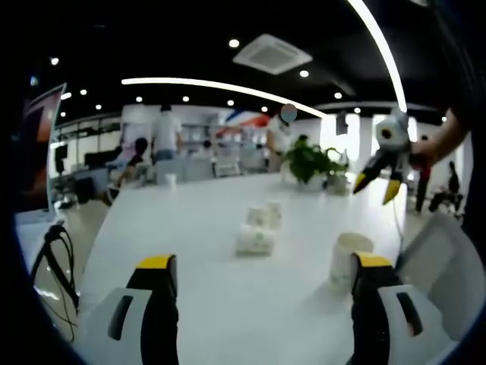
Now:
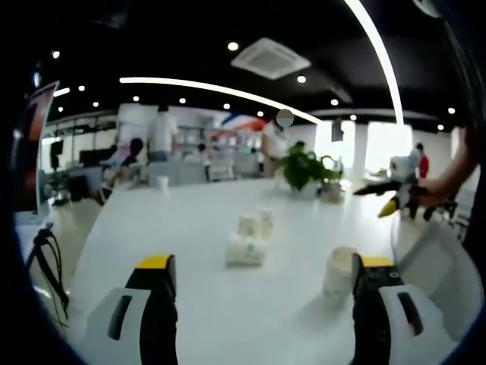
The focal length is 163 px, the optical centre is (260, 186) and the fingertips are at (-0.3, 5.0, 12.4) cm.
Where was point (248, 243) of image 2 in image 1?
[257, 233]
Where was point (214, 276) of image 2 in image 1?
[223, 266]
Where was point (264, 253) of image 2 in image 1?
[273, 242]
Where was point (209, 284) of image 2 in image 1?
[219, 273]
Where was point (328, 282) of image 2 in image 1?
[335, 268]
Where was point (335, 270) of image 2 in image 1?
[341, 255]
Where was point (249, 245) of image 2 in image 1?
[258, 235]
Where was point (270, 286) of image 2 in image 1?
[279, 273]
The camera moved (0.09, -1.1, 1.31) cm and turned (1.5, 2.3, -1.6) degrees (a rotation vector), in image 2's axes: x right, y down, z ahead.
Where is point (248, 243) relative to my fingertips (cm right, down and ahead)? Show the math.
Same point in image 1: (257, 233)
Lens distortion: small
Without the rotation = (257, 233) rotated by (-1.5, -2.3, 1.6) degrees = (249, 238)
Parallax in y = 238 - 243 = -5 px, too small to triangulate
Depth ≈ 32.8 cm
Right of the camera ≈ -2.6 cm
Down from the camera ≈ 12.0 cm
From the fingertips = (right, down, depth) - fingertips = (-2.6, 12.0, 32.8) - (-0.3, 5.0, 12.4) = (-2.3, 7.0, 20.4) cm
Would the fingertips close on that exact spot? no
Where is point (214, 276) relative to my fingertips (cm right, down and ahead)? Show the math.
Same point in image 1: (223, 266)
Lens distortion: too large to triangulate
Depth ≈ 28.6 cm
Right of the camera ≈ -9.4 cm
Down from the camera ≈ 18.2 cm
From the fingertips = (right, down, depth) - fingertips = (-9.4, 18.2, 28.6) - (-0.3, 5.0, 12.4) = (-9.1, 13.2, 16.2) cm
Would the fingertips close on that exact spot? no
